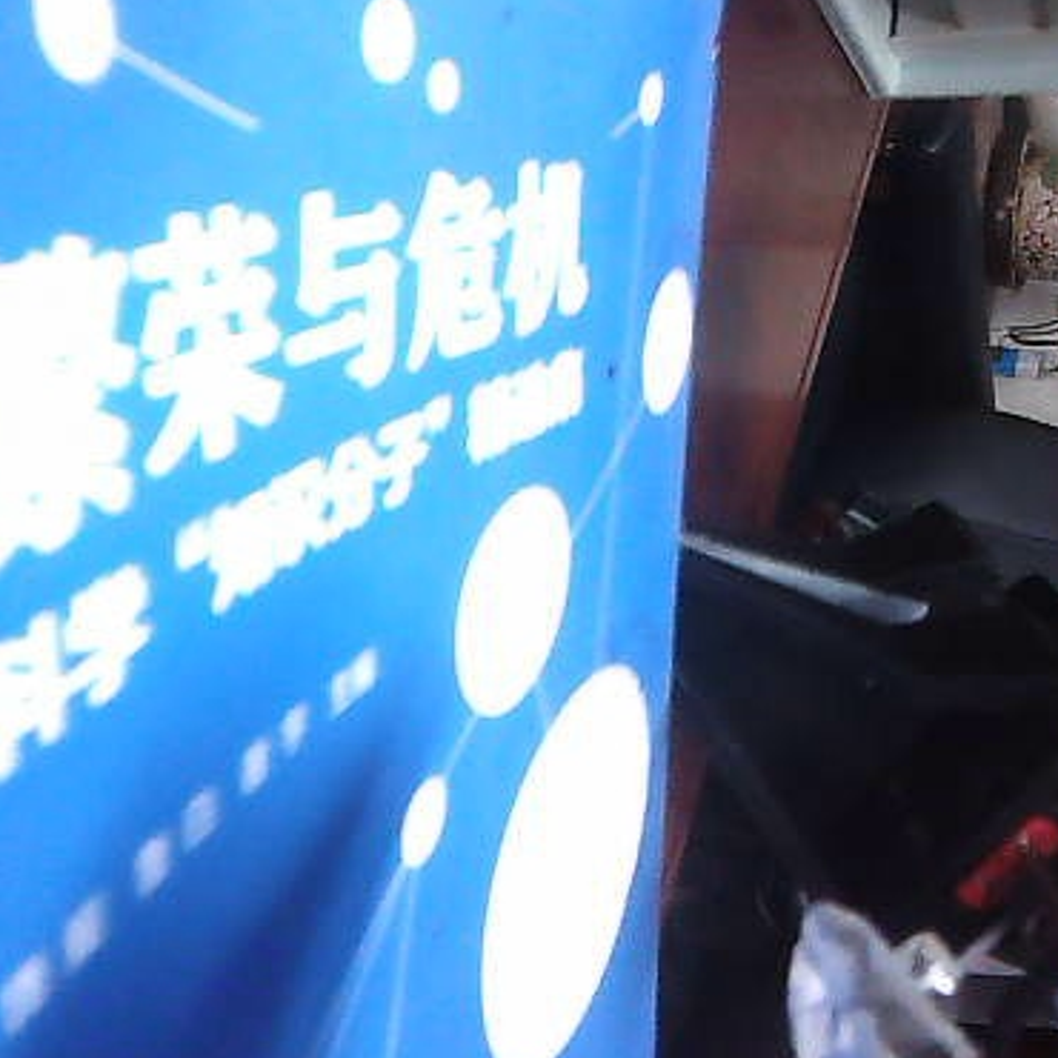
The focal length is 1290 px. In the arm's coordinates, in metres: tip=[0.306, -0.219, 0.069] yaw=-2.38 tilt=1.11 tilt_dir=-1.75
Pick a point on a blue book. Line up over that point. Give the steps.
Blue book: pixel (101, 215)
Where the gripper would land: (155, 931)
Error right in the picture ≈ -0.016 m
Error up in the picture ≈ 0.053 m
Picture right, in the arm's axes = (cos(yaw), sin(yaw)) = (cos(-2.38), sin(-2.38)) = (-0.724, -0.690)
Picture up, in the arm's axes = (-sin(yaw), cos(yaw)) = (0.690, -0.724)
Move = error right × picture right + error up × picture up = -0.016 × (-0.724, -0.690) + 0.053 × (0.690, -0.724) = (0.048, -0.027) m
New position = tip + move = (0.306, -0.219) + (0.048, -0.027) = (0.354, -0.246) m
Distance to move = √(0.048² + (-0.027)²) = 0.055 m
Lined up before moving (within 0.02 m)? 0.055 ≥ 0.02, so no
